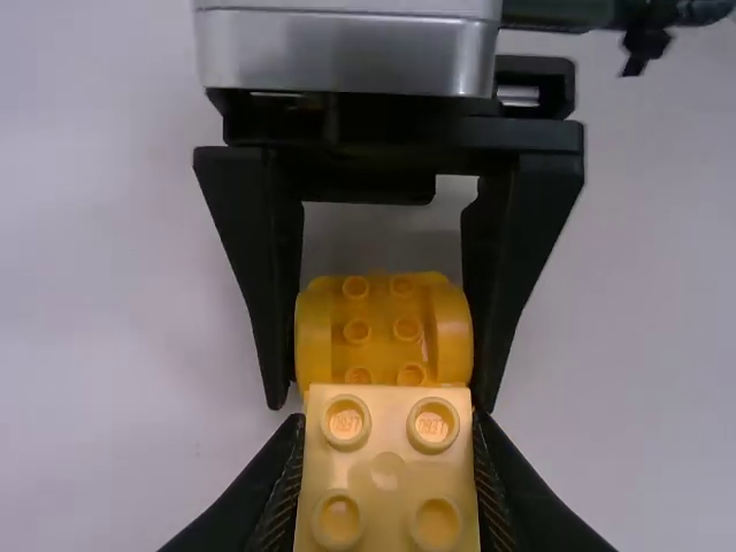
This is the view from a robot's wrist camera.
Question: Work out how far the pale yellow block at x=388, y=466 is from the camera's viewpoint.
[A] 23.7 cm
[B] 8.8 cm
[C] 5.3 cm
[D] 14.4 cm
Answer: B

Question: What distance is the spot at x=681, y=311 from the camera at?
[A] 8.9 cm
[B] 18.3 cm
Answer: B

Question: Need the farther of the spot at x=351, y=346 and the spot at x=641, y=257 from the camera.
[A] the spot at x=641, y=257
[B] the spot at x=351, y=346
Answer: A

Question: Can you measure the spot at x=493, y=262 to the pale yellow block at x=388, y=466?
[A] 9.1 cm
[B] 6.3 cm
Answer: B

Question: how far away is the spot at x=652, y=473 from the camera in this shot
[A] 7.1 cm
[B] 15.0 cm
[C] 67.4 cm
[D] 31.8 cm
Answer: B

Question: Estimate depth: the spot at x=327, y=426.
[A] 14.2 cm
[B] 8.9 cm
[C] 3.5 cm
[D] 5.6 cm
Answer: B

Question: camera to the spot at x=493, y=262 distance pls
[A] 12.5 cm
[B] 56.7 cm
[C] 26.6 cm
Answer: A

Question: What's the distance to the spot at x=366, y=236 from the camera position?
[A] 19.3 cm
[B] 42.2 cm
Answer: A

